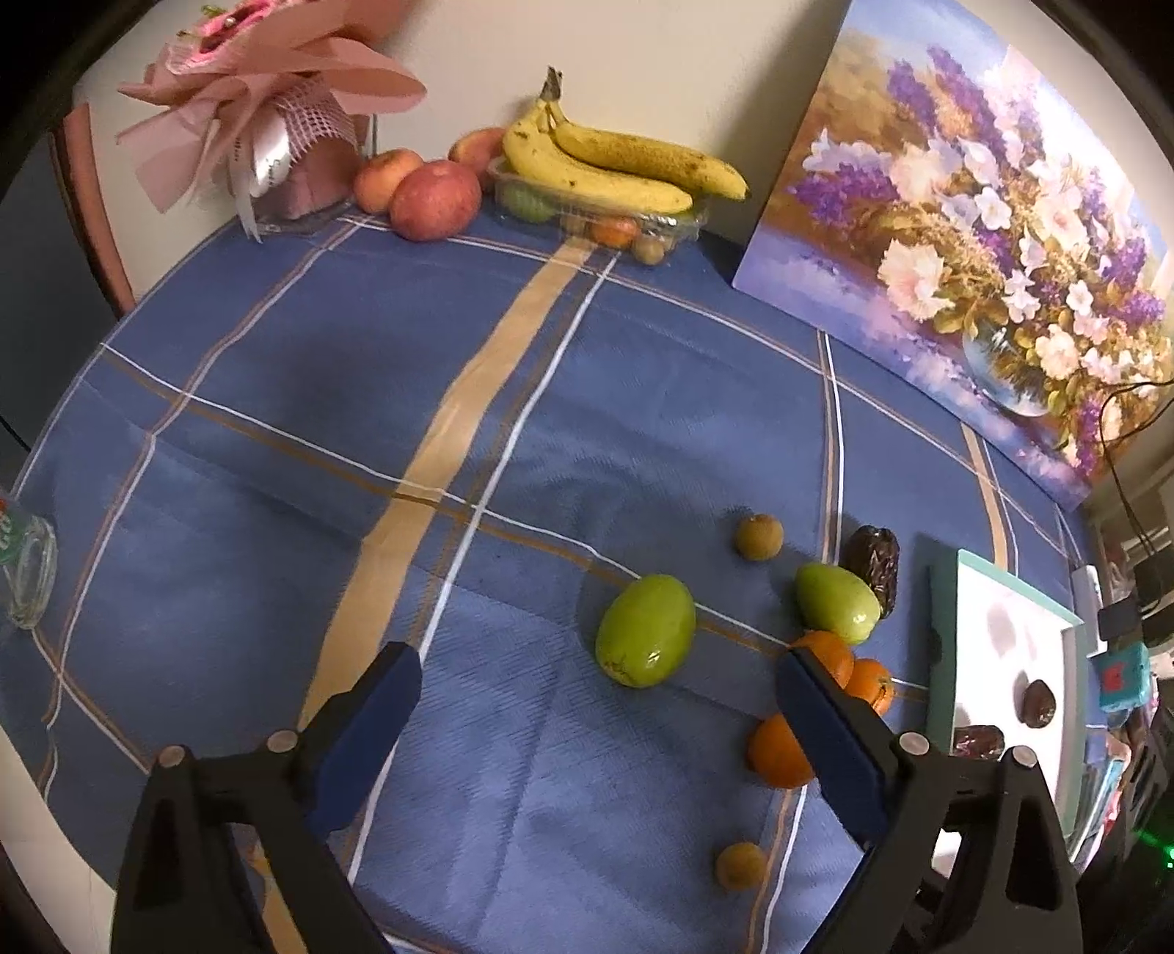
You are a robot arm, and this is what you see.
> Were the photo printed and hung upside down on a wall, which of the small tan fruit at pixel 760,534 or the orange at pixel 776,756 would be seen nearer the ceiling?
The orange
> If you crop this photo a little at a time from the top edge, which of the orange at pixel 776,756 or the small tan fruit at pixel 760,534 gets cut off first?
The small tan fruit
